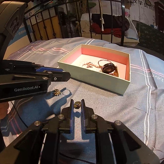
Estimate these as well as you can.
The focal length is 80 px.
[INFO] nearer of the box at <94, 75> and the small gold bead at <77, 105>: small gold bead
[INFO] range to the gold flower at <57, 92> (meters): 0.187
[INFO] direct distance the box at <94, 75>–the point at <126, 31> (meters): 1.479
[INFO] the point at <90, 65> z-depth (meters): 0.269
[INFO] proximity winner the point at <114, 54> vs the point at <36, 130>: point at <36, 130>
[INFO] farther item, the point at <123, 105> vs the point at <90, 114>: point at <123, 105>
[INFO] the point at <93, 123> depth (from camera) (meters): 0.070
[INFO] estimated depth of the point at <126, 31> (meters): 1.022
